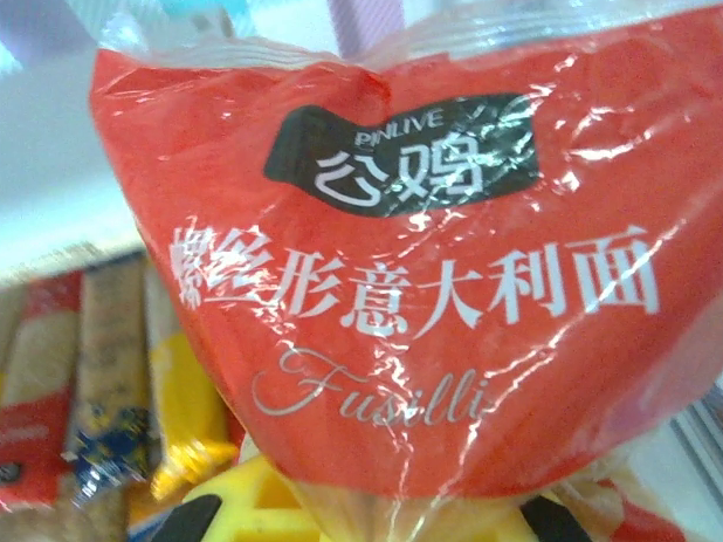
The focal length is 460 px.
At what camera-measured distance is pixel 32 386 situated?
487mm

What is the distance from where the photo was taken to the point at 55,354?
51.2 cm

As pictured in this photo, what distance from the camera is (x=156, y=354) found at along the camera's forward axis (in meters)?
0.480

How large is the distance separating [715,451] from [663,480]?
7.0 cm

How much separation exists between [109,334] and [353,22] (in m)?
0.462

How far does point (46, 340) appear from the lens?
0.520 meters

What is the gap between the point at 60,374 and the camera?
0.502 m

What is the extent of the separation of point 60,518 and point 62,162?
0.394m

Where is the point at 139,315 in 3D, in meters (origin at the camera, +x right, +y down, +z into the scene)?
(-0.256, 0.051, 0.529)

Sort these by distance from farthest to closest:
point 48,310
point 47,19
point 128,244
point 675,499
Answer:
point 48,310 > point 47,19 > point 675,499 > point 128,244

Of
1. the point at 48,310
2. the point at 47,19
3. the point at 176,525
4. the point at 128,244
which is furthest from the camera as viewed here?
the point at 48,310

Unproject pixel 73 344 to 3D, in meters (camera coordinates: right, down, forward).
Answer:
(-0.333, 0.085, 0.526)

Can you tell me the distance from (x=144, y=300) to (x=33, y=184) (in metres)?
0.301

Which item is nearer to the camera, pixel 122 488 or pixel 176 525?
pixel 176 525

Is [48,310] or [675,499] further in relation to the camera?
[48,310]

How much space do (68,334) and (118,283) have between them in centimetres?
7.9

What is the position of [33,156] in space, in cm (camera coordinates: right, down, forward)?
(-19.8, -6.9, 27.5)

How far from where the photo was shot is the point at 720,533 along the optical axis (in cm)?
39.7

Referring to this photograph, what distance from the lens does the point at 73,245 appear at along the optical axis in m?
0.234

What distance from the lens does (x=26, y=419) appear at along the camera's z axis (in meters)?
0.466

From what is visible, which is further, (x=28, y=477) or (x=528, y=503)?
(x=28, y=477)

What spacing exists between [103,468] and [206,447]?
0.359 feet

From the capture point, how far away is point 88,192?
0.812 ft
